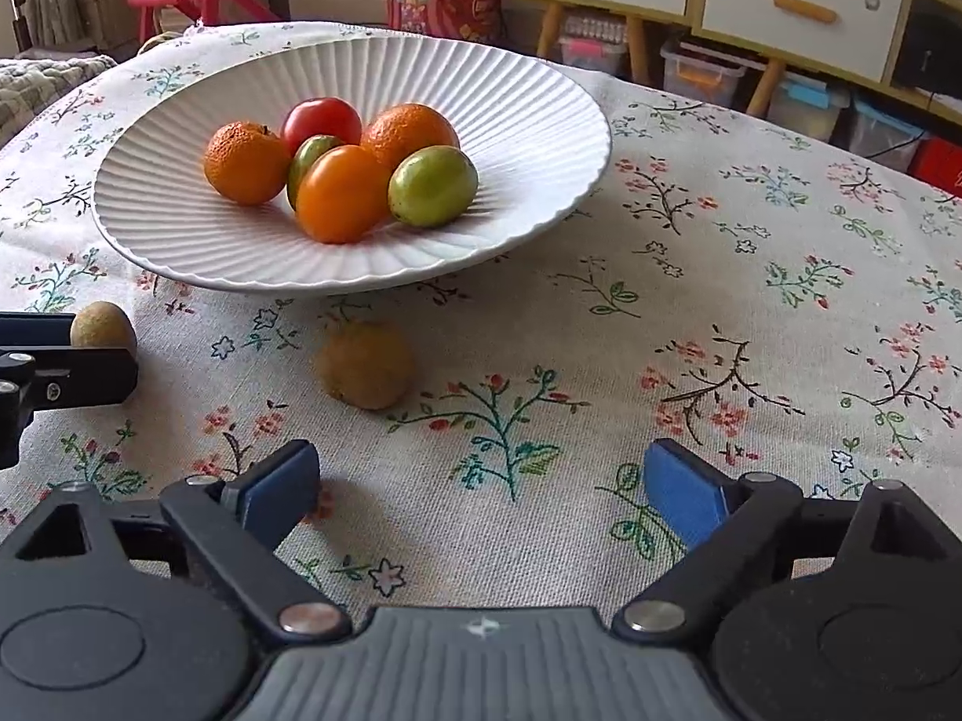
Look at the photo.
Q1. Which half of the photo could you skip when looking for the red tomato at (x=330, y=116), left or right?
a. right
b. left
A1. a.

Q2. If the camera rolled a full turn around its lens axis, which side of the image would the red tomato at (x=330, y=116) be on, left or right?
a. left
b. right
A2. a.

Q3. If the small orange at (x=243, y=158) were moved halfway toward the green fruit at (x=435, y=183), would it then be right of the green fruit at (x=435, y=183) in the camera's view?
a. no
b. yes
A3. a.

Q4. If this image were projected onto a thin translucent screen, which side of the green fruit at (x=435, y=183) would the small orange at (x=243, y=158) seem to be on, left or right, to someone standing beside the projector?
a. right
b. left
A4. b.

